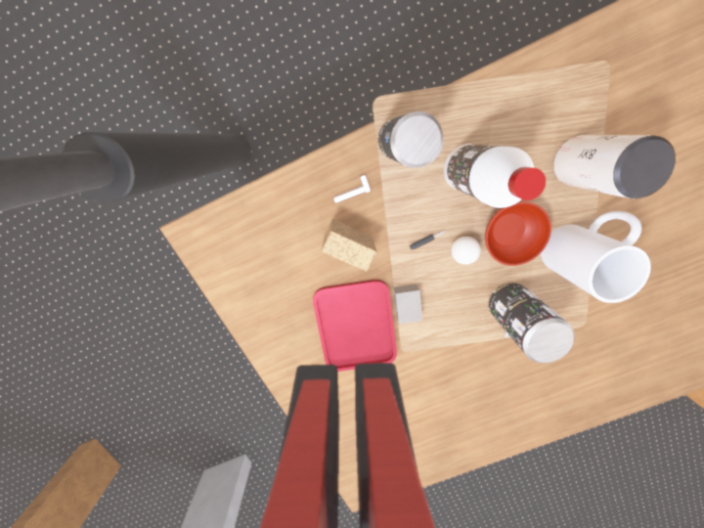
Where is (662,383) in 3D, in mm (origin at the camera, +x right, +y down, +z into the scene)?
(556, 215, 630)

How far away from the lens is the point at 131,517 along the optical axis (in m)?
1.589

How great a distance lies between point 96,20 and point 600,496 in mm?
2625

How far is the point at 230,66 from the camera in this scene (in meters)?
0.988

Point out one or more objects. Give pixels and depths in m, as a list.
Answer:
- plug [424, 241]: 0.512 m
- can [412, 139]: 0.345 m
- tray [355, 324]: 0.565 m
- ball [465, 249]: 0.489 m
- block [408, 303]: 0.529 m
- bottle [494, 174]: 0.353 m

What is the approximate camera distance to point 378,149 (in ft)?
1.560

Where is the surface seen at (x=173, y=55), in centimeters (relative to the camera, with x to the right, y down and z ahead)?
(-49.5, -57.9, 97.5)

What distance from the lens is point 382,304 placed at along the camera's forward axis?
0.555 m

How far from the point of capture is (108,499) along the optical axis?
60.82 inches

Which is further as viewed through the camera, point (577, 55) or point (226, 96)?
point (226, 96)

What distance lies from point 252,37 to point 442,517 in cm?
206.3

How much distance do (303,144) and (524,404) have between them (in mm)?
881

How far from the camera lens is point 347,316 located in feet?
1.836

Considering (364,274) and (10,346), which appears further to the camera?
(10,346)

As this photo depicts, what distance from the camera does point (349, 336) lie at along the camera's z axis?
22.55 inches

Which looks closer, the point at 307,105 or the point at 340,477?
the point at 340,477

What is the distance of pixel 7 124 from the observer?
102.2 centimetres

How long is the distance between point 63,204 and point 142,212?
24.1cm
